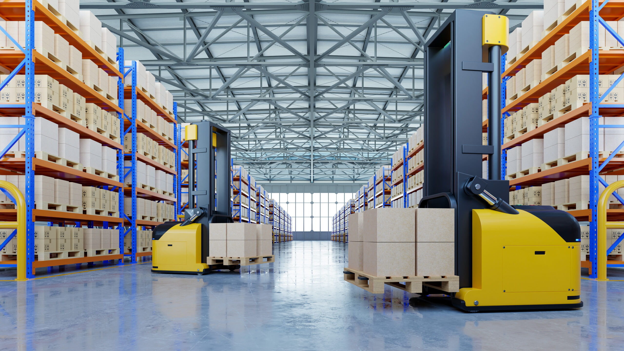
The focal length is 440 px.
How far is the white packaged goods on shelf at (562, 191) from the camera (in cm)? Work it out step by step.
Opposite edges: (561, 179), (561, 204)
Real size ≈ 37.6 cm
Apparent size = 204 − 179 = 25 px
Depth = focal length × real size ÷ apparent size = 440 × 37.6 ÷ 25 = 661.8 cm
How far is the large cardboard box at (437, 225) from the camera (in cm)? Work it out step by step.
Opposite edges: (415, 224), (454, 224)
Real size ≈ 34.2 cm
Apparent size = 454 − 415 = 39 px
Depth = focal length × real size ÷ apparent size = 440 × 34.2 ÷ 39 = 385.8 cm
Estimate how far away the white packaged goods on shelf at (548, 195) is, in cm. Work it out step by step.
Opposite edges: (548, 182), (548, 205)
Real size ≈ 36.4 cm
Apparent size = 205 − 182 = 23 px
Depth = focal length × real size ÷ apparent size = 440 × 36.4 ÷ 23 = 696.3 cm
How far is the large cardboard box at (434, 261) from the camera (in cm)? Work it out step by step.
Opposite edges: (415, 259), (454, 259)
Real size ≈ 33.9 cm
Apparent size = 454 − 415 = 39 px
Depth = focal length × real size ÷ apparent size = 440 × 33.9 ÷ 39 = 382.5 cm
